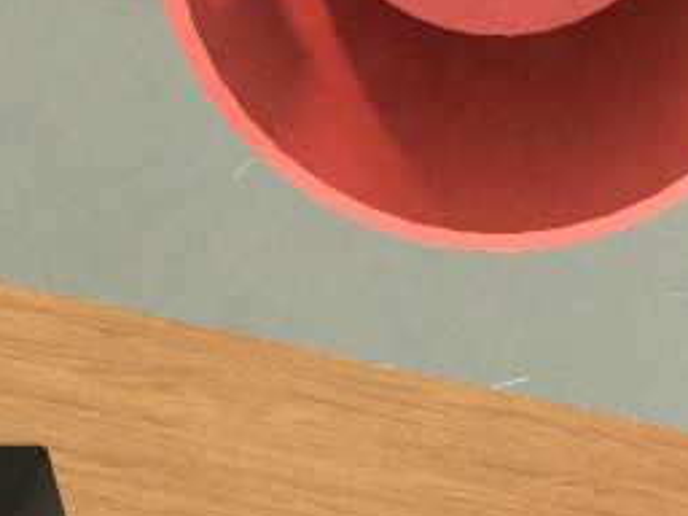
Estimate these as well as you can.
Q: How much distance separates the camera from the spot at pixel x=466, y=460?
1) 2077 millimeters
2) 1425 millimeters
A: 2
Q: Estimate how far from the lens the spot at pixel x=560, y=353 is.
1) 268 millimeters
2) 504 millimeters
A: 1
Q: Compare the depth of the spot at pixel x=20, y=135 and the spot at pixel x=310, y=149. Which is farther?
1) the spot at pixel x=20, y=135
2) the spot at pixel x=310, y=149
A: 1
Q: Compute the depth of the spot at pixel x=630, y=197 in camera coordinates.
1) 70 millimeters
2) 147 millimeters
A: 2
Q: which of the spot at pixel x=576, y=184 and the spot at pixel x=557, y=412 does the camera see from farther away
1) the spot at pixel x=557, y=412
2) the spot at pixel x=576, y=184
A: 1
